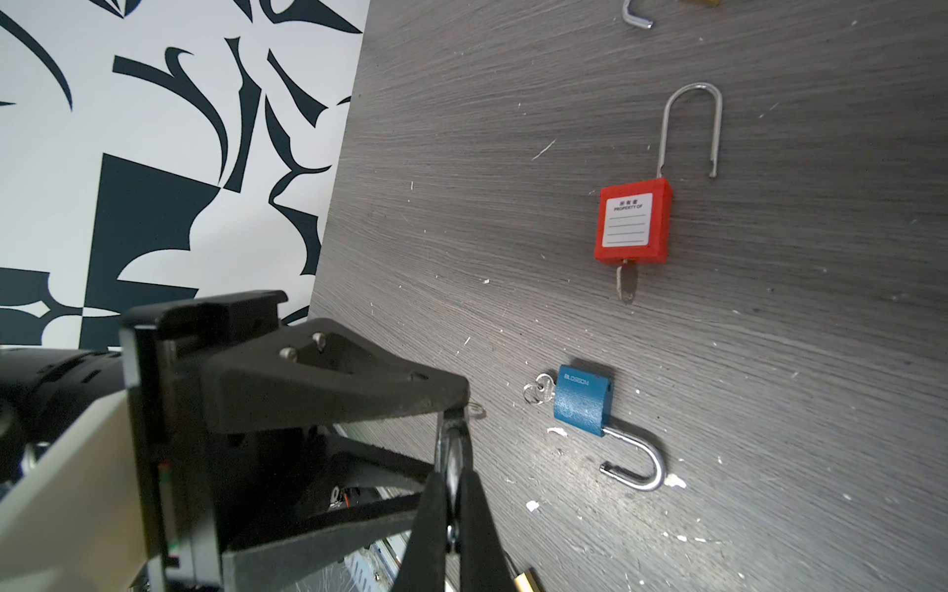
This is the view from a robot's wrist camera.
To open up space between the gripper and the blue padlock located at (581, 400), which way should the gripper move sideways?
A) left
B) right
A
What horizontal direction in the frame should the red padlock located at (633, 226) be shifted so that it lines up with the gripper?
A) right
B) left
B
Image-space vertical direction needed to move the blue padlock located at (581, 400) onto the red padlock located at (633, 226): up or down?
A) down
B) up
B
